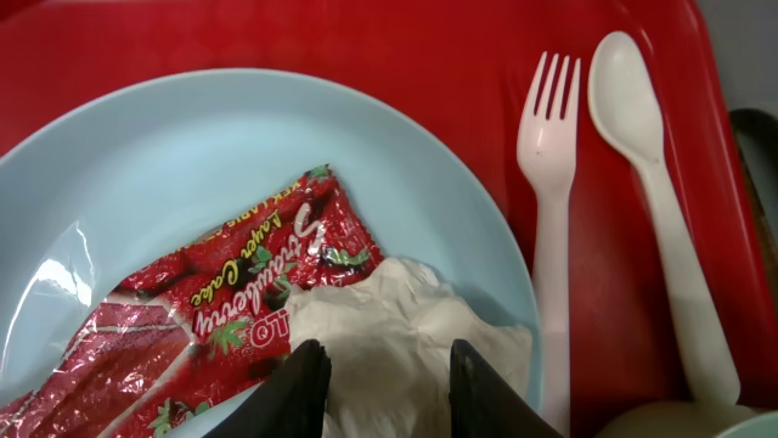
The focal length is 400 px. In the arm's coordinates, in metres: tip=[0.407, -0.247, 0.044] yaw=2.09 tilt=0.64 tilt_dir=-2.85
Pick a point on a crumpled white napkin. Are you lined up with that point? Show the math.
Crumpled white napkin: pixel (401, 323)
Going straight down, the gripper lands at: (379, 352)
Offset right in the picture ~ 0.006 m
Offset up in the picture ~ 0.007 m
Picture right, in the arm's axes = (cos(yaw), sin(yaw)) = (cos(2.09), sin(2.09)) = (-0.496, 0.868)
Picture up, in the arm's axes = (-sin(yaw), cos(yaw)) = (-0.868, -0.496)
Move = offset right * picture right + offset up * picture up = 0.006 * (-0.496, 0.868) + 0.007 * (-0.868, -0.496) = (-0.009, 0.002) m
Target = tip + move = (0.407, -0.247) + (-0.009, 0.002) = (0.398, -0.245) m
Length of the move = sqrt((-0.009)**2 + 0.002**2) = 0.009 m
Lined up (within 0.02 m)? 0.009 < 0.02, so yes
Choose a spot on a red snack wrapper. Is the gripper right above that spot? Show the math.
Red snack wrapper: pixel (208, 323)
Going straight down, the gripper lands at: (379, 352)
Offset right in the picture ~ -0.050 m
Offset up in the picture ~ 0.005 m
Picture right, in the arm's axes = (cos(yaw), sin(yaw)) = (cos(2.09), sin(2.09)) = (-0.496, 0.868)
Picture up, in the arm's axes = (-sin(yaw), cos(yaw)) = (-0.868, -0.496)
Move = offset right * picture right + offset up * picture up = -0.050 * (-0.496, 0.868) + 0.005 * (-0.868, -0.496) = (0.020, -0.046) m
Target = tip + move = (0.407, -0.247) + (0.020, -0.046) = (0.427, -0.293) m
Length of the move = sqrt(0.020**2 + (-0.046)**2) = 0.050 m
Lined up (within 0.02 m)? 0.050 >= 0.02, so no
